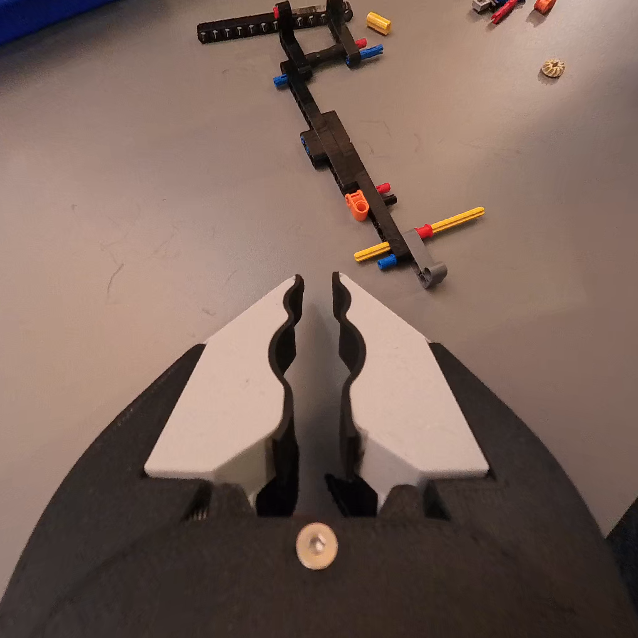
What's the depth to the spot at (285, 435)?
~7.1 cm.
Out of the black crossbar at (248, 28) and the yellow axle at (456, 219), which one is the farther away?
The black crossbar.
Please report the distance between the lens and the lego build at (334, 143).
~18.4 cm.
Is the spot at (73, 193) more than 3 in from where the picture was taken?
Yep.
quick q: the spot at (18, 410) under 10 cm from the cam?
Nope.
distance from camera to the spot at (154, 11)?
~22.9 cm.
